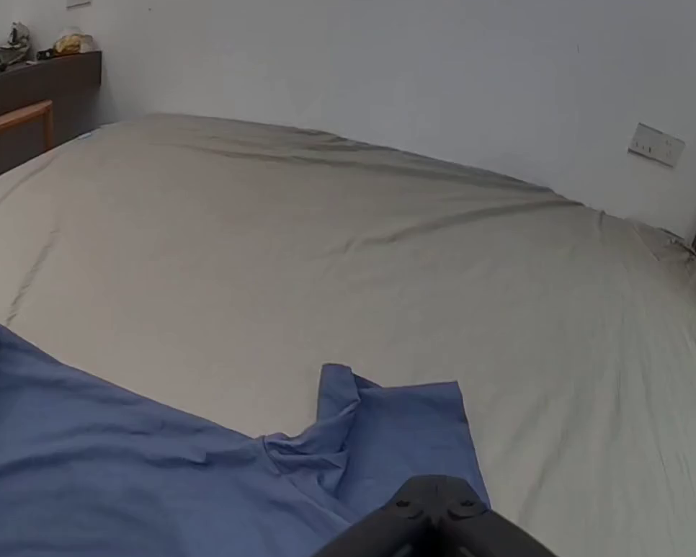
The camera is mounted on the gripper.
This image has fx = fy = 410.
distance between the surface at <264, 32> and the surface at <692, 151>: 1387 mm
the surface at <692, 151> depth value: 906 mm
d(the surface at <464, 254>, the surface at <121, 243>): 582 mm
larger camera distance the surface at <485, 191> or the surface at <121, 243>: The surface at <485, 191>
range to the surface at <264, 32>: 1148 mm
further back: the surface at <464, 254> or the surface at <607, 122>: The surface at <607, 122>
